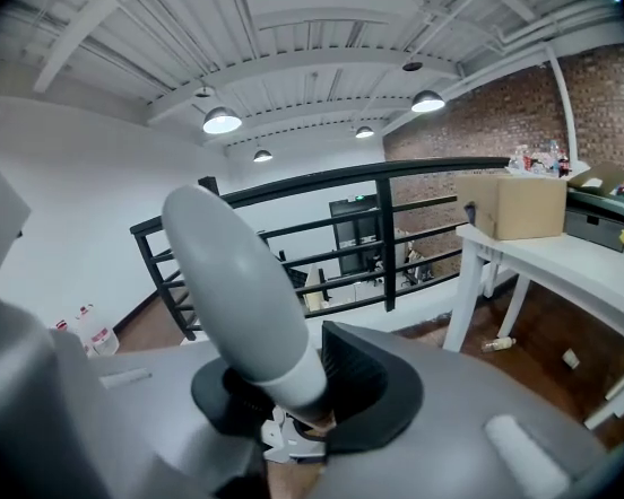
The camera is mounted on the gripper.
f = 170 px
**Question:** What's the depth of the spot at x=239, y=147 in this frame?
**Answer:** Around 4.81 metres

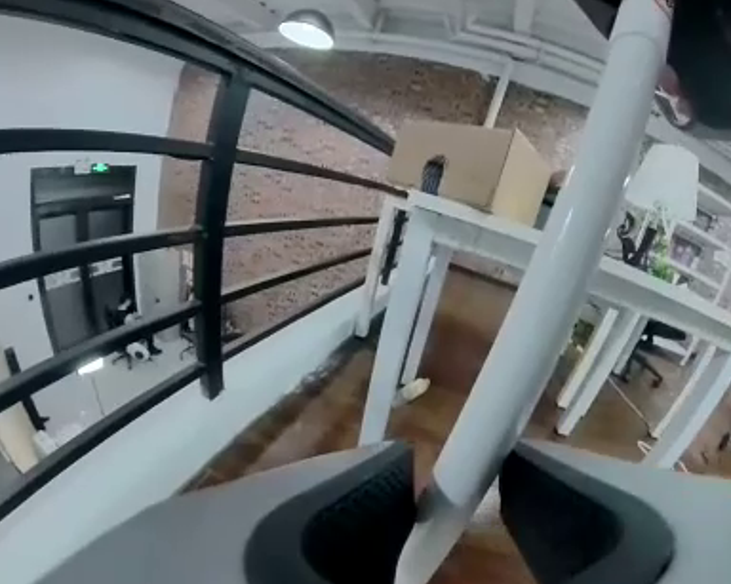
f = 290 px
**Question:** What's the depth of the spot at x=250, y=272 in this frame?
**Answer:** Around 4.69 metres

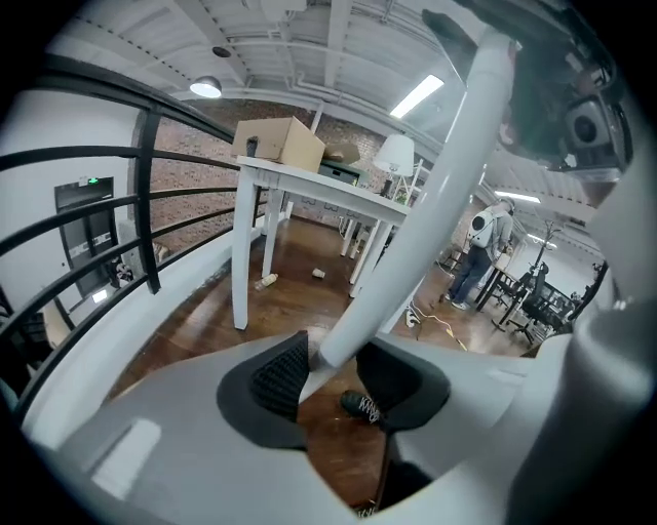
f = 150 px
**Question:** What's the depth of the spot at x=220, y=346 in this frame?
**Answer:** Around 0.53 metres

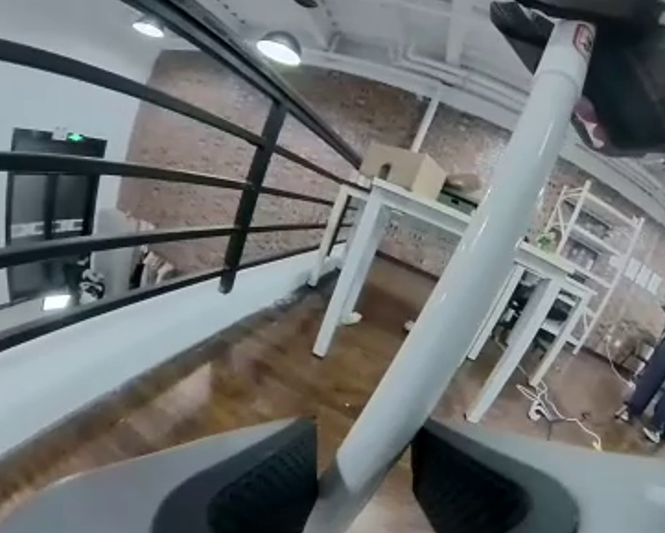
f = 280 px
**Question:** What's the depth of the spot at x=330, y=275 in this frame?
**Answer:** Around 2.32 metres

